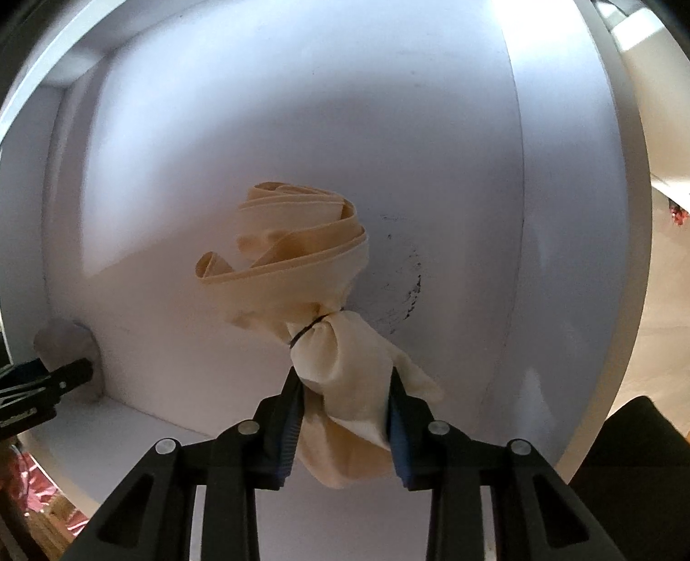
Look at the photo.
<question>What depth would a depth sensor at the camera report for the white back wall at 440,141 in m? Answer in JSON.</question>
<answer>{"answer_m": 0.169}</answer>
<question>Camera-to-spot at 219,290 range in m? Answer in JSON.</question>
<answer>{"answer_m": 0.097}</answer>
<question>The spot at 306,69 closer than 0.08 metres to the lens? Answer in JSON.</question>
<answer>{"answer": false}</answer>
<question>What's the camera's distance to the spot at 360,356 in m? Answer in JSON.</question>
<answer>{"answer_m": 0.098}</answer>
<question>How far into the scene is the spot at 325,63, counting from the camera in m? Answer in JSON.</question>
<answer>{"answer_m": 0.163}</answer>
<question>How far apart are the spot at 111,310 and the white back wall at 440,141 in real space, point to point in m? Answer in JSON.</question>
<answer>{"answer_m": 0.326}</answer>
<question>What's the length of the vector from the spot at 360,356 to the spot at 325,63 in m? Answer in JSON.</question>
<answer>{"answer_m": 0.201}</answer>
